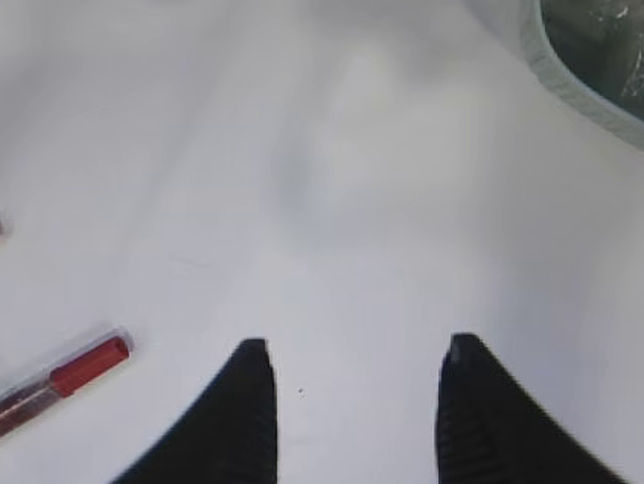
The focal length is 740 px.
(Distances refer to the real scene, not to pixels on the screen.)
A straight line from the spot at pixel (296, 475) to the spot at pixel (261, 101) would be 0.170m long.
The z-distance from the camera to the spot at pixel (296, 475) is 0.347m.
In camera coordinates, the spot at pixel (172, 340) has a depth of 0.346m.
Between the spot at pixel (35, 292) and the spot at pixel (586, 110), the distance is 0.252m.
In this image, the depth of the spot at pixel (261, 101) is roughly 0.331m.
Looking through the camera, the spot at pixel (76, 331) is about 0.350m away.
The image puts the spot at pixel (346, 417) at a depth of 0.342m.
